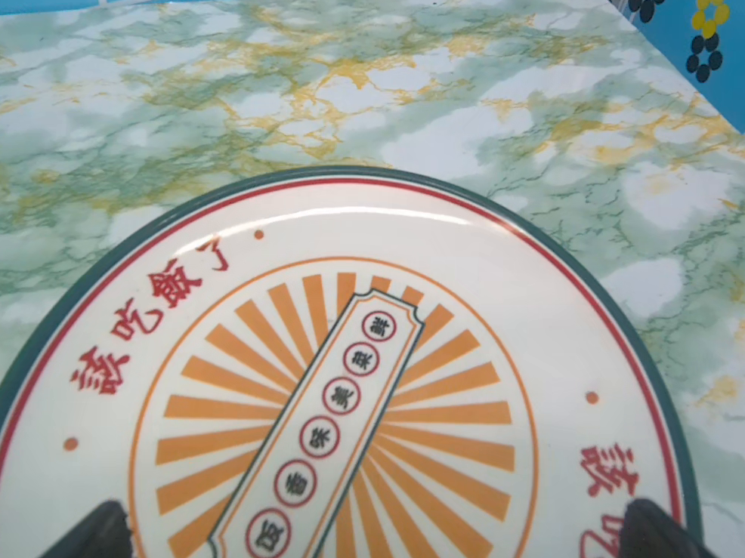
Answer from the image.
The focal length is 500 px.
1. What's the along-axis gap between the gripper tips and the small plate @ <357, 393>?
0.052m
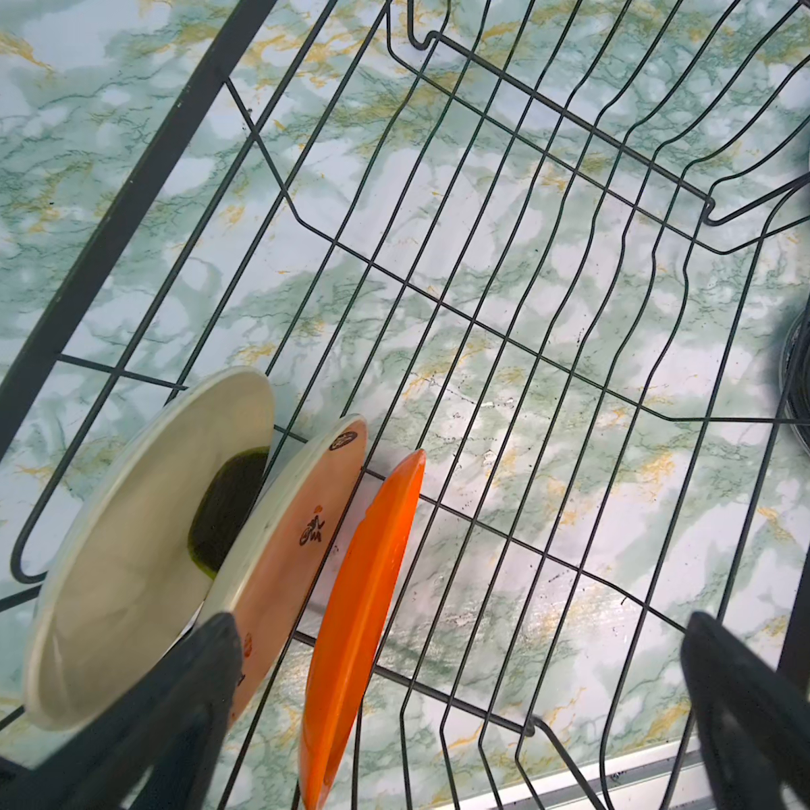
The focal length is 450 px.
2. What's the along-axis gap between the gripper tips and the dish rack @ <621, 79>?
0.382m
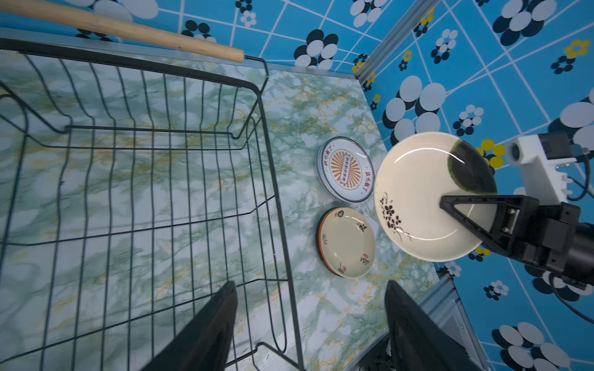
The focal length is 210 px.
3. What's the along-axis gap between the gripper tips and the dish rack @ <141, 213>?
0.227m
